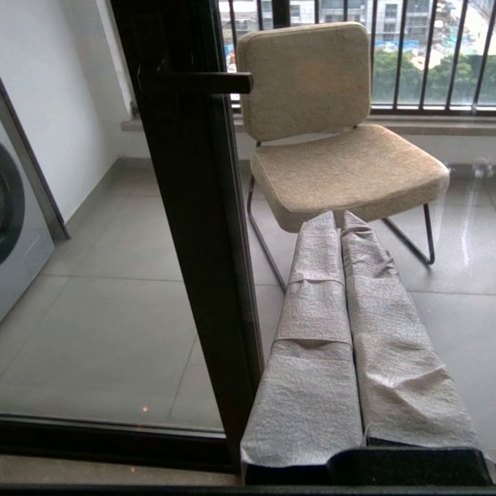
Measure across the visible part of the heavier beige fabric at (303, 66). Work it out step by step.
True span ≈ 37.4 cm
Edge pixels: (299, 27), (311, 132)
Span in pixels = √((311 − 299)² + (132 − 27)²) = 106 px
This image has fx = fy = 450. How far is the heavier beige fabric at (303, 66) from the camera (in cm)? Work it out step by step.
Distance from the camera = focal length × true span / span in pixels = 450 × 37.4 / 106 = 158.8 cm
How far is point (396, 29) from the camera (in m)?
1.879
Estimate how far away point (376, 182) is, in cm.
148.9
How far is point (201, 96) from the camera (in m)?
0.484
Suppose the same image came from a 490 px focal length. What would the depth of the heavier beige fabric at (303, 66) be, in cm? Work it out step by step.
Distance from the camera = focal length × true span / span in pixels = 490 × 37.4 / 106 = 172.9 cm
